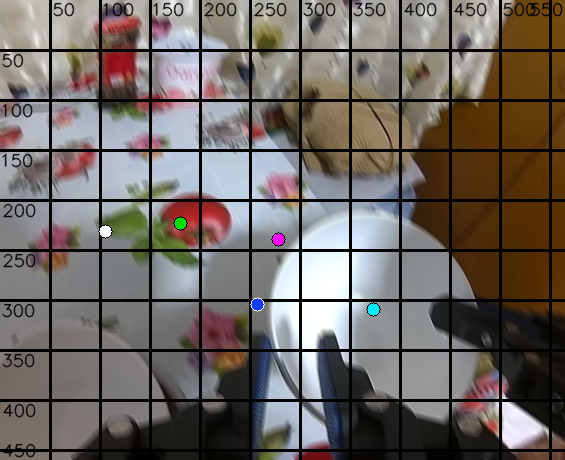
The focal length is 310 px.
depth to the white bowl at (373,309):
175mm
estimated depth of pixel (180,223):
278mm
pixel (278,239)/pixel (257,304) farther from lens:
pixel (278,239)
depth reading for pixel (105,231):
252mm
